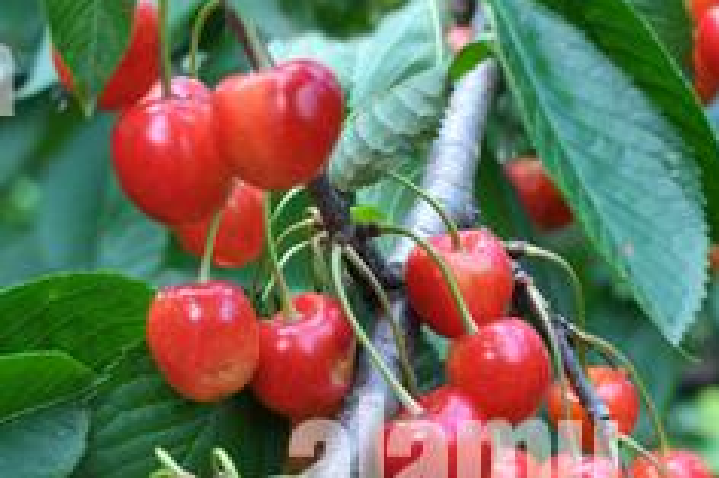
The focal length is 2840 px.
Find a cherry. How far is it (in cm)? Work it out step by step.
Location: (172, 153)
Edges: (159, 89), (184, 223)
Span in pixels = √((184 - 159)² + (223 - 89)²) = 136 px
Actual span ≈ 2.1 cm
Distance = focal length × actual span / span in pixels = 2840 × 2.1 / 136 = 43.9 cm
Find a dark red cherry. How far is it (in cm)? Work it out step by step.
Location: (278, 123)
Edges: (233, 168), (333, 74)
Span in pixels = √((333 - 233)² + (168 - 74)²) = 137 px
Actual span ≈ 2.0 cm
Distance = focal length × actual span / span in pixels = 2840 × 2.0 / 137 = 41.5 cm
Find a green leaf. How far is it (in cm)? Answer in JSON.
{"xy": [607, 156], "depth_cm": 48.8}
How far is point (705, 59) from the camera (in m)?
0.59
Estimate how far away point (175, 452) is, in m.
0.47
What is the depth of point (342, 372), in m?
0.46
